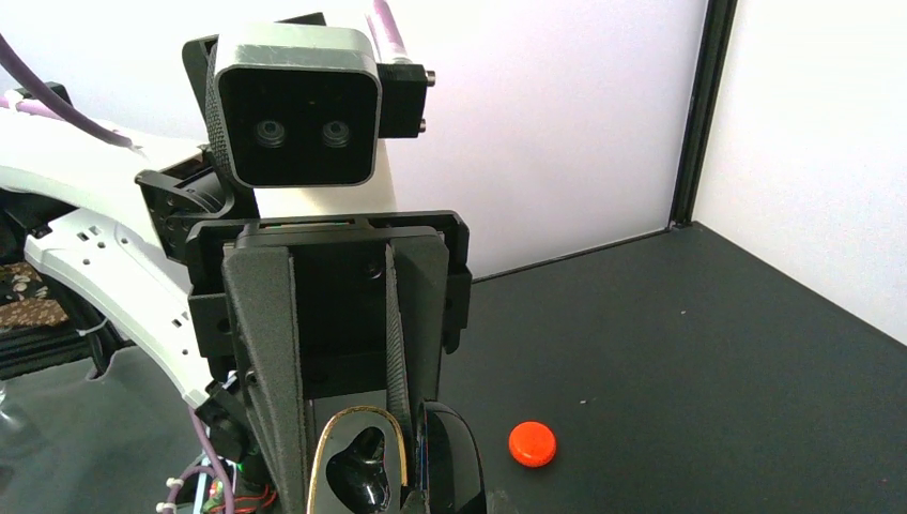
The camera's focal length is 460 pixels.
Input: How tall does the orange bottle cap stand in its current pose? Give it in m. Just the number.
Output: 0.019
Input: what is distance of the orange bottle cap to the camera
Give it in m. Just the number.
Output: 0.481
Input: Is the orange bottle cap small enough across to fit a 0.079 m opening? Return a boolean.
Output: true
